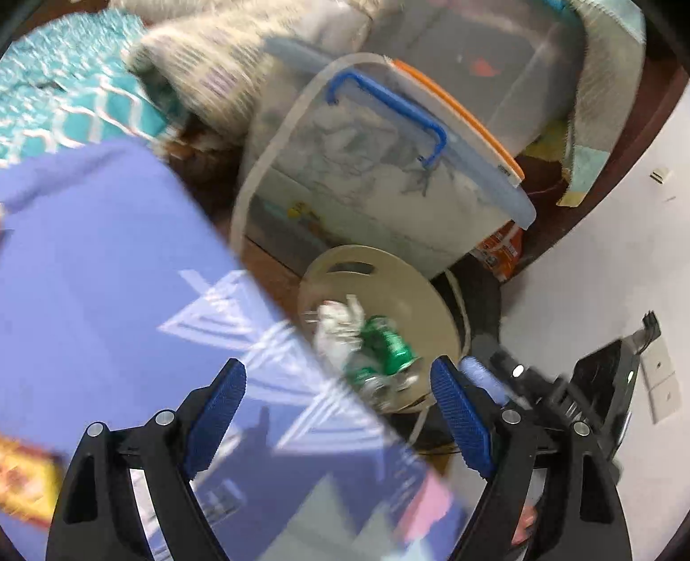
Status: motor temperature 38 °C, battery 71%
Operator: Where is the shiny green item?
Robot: It is inside the round beige bin, next to some crumpled white material.
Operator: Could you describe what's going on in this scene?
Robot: A gripper with blue-padded fingers is held over a blue-purple patterned surface, with a round beige bin holding crumpled white material and green items just beyond it. Clear plastic storage boxes and patterned fabrics sit behind the bin, and a white wall with an outlet is on the right. A yellow packet is partly visible at the left edge.
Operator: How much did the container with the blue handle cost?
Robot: I can't tell that from the photo.
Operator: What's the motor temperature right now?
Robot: 38 °C
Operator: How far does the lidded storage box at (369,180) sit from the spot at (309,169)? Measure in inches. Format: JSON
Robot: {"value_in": 3.6}
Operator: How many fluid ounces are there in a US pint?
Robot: 16 fluid ounces
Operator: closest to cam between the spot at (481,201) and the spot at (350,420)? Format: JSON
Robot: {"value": "spot at (350,420)"}
